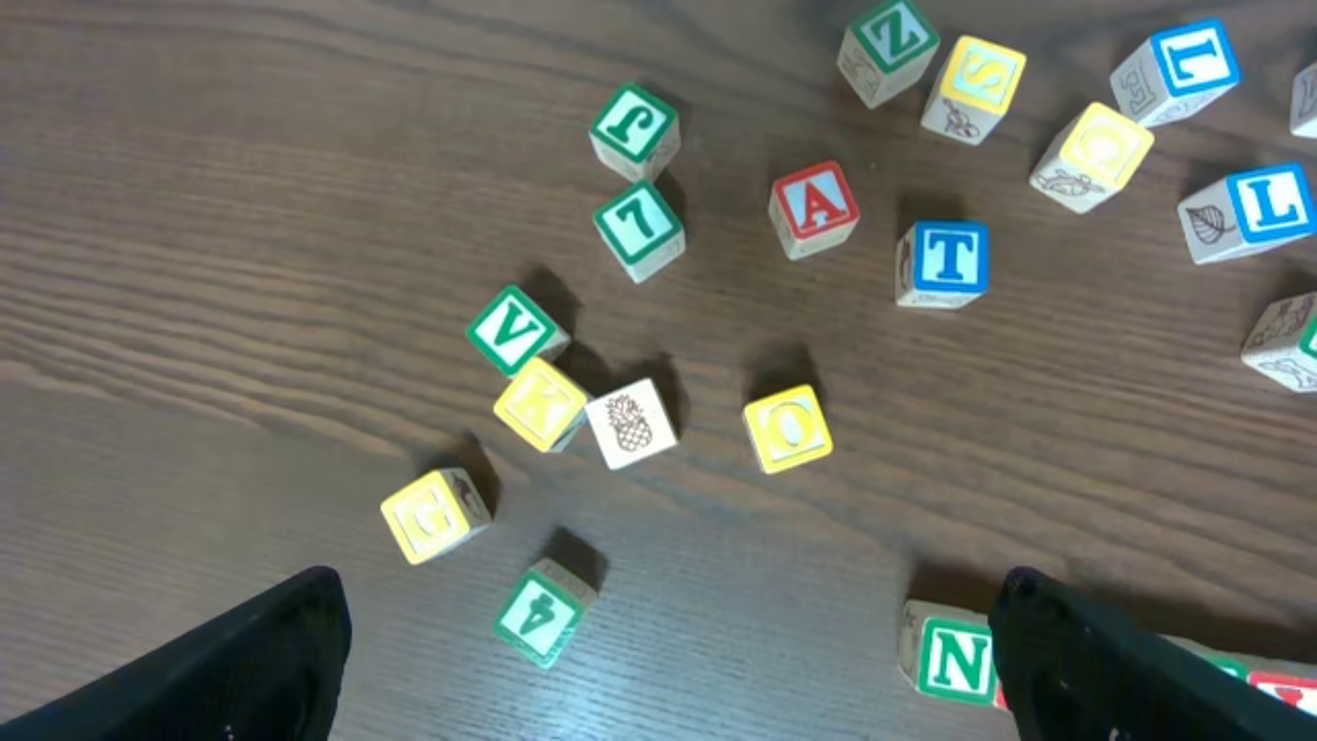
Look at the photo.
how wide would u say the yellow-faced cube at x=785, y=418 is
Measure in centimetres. Around 3.1 centimetres.
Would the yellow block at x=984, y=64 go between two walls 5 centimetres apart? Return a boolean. True
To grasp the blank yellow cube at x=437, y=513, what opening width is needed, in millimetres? Around 39 millimetres.
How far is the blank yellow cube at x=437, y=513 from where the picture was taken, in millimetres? Around 281 millimetres.
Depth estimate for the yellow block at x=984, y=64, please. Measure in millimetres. Around 287 millimetres.
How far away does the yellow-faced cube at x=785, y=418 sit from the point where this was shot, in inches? Around 10.9 inches.
